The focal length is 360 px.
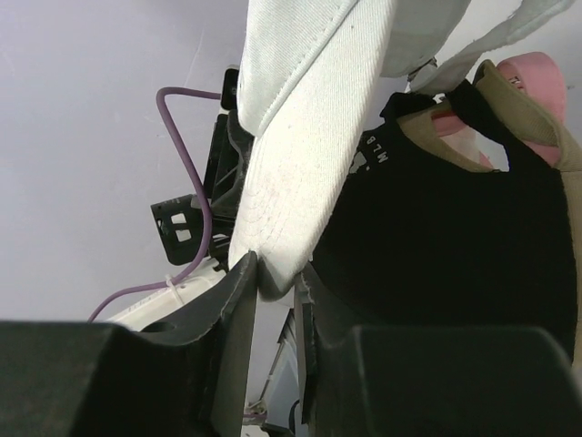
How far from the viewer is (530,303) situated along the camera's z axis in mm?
150

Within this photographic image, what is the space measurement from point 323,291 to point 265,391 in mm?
860

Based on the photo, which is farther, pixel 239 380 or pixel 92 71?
pixel 92 71

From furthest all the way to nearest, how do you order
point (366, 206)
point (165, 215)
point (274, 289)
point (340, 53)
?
1. point (165, 215)
2. point (366, 206)
3. point (274, 289)
4. point (340, 53)

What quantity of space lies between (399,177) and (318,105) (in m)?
0.08

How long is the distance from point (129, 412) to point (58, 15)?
22.50 inches

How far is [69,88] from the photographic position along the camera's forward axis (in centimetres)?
48.8

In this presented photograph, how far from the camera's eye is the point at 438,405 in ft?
0.10

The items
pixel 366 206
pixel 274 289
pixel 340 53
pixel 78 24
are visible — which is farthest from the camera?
pixel 78 24

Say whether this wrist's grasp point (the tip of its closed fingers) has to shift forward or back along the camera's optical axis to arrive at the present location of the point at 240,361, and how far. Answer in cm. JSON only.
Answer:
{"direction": "back", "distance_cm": 3.6}

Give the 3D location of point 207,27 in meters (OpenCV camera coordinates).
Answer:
(-0.118, -0.278, 0.502)

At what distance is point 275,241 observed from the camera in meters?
0.14

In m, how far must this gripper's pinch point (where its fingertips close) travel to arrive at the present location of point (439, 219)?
0.08

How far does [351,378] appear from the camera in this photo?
0.152 feet

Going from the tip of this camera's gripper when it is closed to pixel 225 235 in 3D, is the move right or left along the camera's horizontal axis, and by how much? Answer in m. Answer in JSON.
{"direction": "left", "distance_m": 0.067}

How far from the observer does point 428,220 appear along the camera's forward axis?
0.17m

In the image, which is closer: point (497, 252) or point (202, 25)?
point (497, 252)

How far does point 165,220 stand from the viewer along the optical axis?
36.7 centimetres

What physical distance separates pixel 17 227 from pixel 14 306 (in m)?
0.15

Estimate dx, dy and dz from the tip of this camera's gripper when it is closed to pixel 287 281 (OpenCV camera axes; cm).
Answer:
(0.5, 0.5, -1.6)

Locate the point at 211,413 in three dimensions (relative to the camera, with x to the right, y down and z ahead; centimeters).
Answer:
(-1.6, 3.9, 7.3)

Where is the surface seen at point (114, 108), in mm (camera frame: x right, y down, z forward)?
(-258, -167, 514)

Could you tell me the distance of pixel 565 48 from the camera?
1.149 feet

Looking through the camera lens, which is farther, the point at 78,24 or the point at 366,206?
the point at 78,24

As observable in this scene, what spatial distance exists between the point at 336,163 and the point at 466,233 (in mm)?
82

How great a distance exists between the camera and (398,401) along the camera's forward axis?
34 millimetres

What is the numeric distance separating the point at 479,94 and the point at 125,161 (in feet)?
1.68
